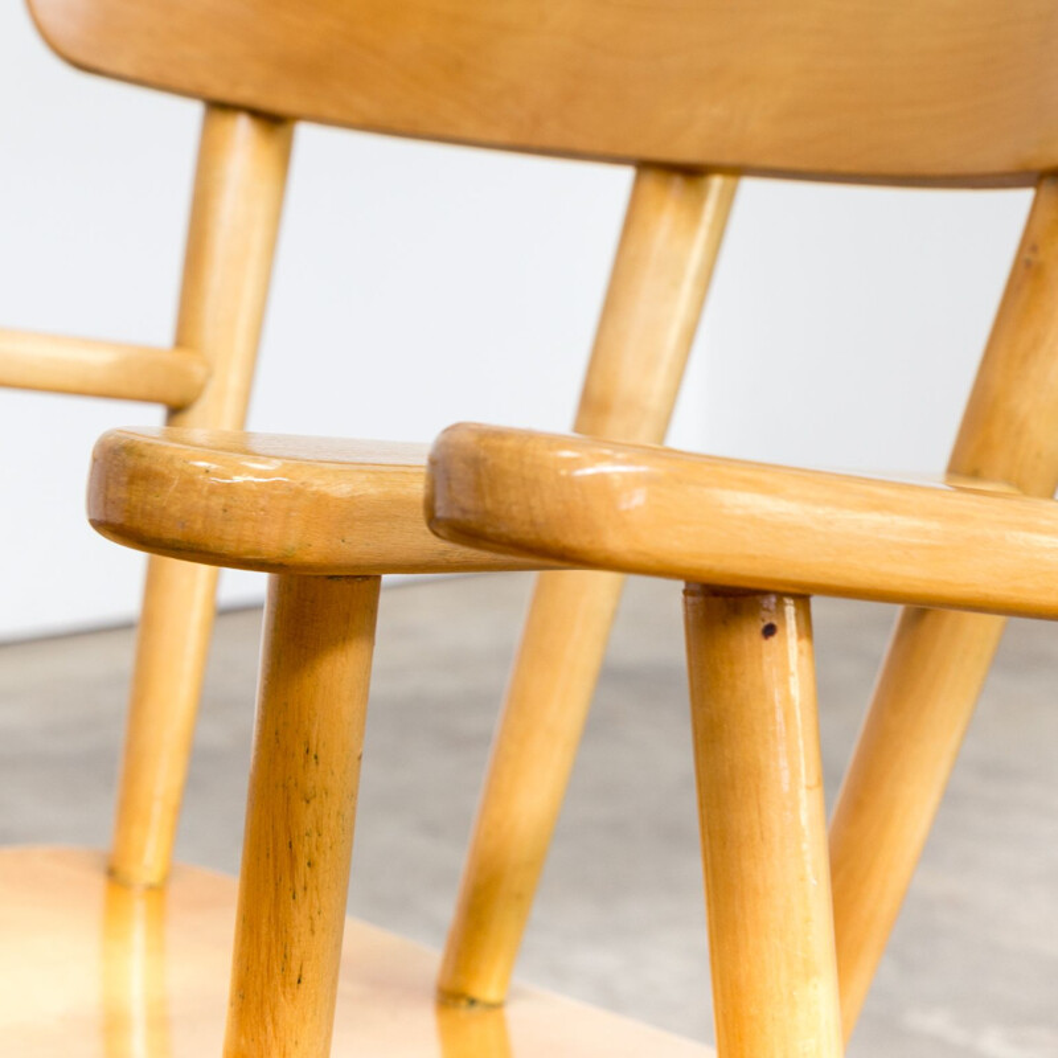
<question>What would the rounded wooden dowel located at (578, 602) measure tip to tip?</question>
<answer>10.6 inches.</answer>
<question>What's the z-distance of the rounded wooden dowel located at (578, 602) from the camera?</question>
<answer>30.4 inches.</answer>
